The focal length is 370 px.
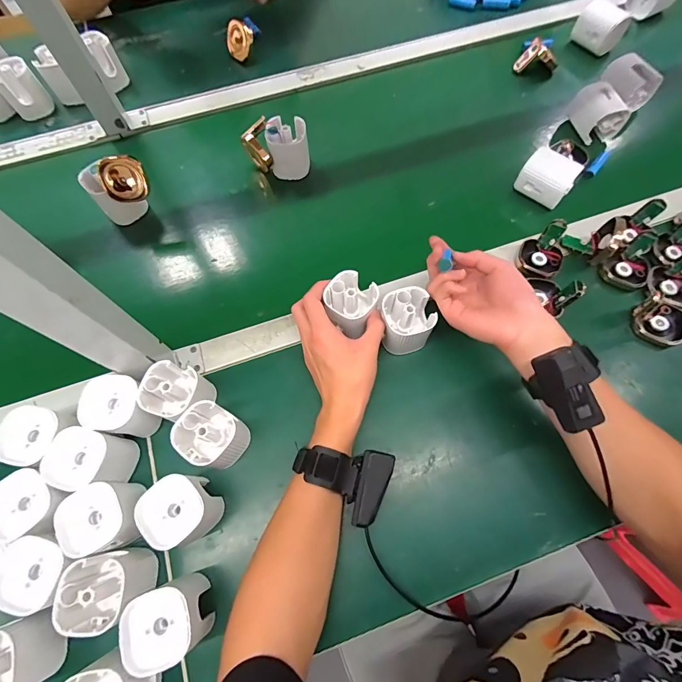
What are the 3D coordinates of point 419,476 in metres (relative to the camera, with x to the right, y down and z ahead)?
(0.083, 0.143, 0.394)

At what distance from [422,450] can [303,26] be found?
827 millimetres

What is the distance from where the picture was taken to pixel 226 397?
42.4 centimetres

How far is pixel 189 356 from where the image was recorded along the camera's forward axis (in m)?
0.45

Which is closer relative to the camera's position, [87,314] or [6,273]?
[6,273]

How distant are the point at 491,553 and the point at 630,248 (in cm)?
41.4

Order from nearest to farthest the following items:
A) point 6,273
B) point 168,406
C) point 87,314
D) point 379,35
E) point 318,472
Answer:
point 6,273 → point 87,314 → point 318,472 → point 168,406 → point 379,35

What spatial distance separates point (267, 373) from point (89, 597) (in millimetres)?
245

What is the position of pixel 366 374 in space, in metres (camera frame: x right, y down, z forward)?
(0.027, 0.035, 0.383)

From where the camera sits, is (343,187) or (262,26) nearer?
(343,187)

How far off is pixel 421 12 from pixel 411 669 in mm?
1069

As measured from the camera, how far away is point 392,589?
0.35 meters

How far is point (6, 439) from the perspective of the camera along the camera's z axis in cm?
35.1

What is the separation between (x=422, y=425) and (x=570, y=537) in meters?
0.18

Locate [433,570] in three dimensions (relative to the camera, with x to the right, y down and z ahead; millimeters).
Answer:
(89, 221, 358)

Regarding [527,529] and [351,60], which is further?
[351,60]

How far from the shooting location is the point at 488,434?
0.41m

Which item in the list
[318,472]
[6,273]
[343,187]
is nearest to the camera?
[6,273]

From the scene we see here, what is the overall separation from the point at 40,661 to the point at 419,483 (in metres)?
0.37

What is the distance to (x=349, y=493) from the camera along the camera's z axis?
0.36m

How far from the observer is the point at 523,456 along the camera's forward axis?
0.40 metres

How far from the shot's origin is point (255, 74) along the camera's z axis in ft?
2.19

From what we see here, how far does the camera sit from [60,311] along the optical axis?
267 millimetres
